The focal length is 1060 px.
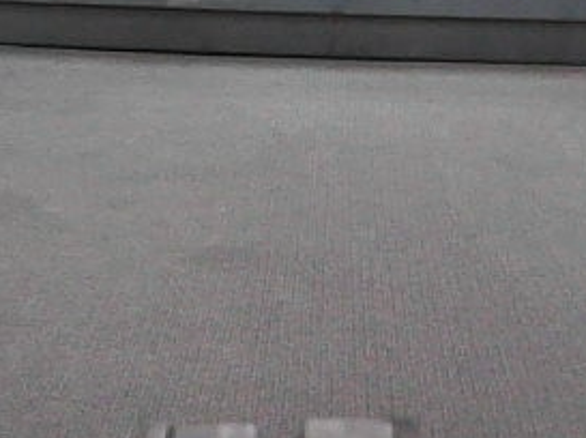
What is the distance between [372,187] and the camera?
2.147ft

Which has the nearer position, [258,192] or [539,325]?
[539,325]

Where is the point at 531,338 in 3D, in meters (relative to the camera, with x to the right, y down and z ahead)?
(0.105, 0.053, 0.472)

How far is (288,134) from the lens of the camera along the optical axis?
761 mm

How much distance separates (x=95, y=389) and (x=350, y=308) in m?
0.132

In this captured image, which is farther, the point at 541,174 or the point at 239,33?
the point at 239,33

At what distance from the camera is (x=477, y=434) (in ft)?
1.303

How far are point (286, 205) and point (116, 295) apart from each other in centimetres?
15.3

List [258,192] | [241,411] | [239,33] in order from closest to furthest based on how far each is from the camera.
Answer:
[241,411]
[258,192]
[239,33]

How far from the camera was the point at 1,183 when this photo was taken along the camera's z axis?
64.8 cm

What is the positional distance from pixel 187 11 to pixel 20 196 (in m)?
0.402

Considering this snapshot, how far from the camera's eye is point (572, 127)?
0.782 m

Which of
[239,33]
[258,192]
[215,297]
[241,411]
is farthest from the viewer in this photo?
[239,33]

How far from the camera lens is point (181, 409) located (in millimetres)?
407

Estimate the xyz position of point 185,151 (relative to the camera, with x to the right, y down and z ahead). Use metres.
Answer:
(-0.073, -0.046, 0.719)

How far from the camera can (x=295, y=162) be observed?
0.697m

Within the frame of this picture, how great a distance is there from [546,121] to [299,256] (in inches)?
12.80

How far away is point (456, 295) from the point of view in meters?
0.510

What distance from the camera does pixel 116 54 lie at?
102.5cm

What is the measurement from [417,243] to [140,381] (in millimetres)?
201

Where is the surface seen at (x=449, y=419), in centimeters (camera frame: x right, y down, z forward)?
(5.9, 7.6, 40.6)

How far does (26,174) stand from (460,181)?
0.272 m

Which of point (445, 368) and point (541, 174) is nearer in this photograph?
point (445, 368)
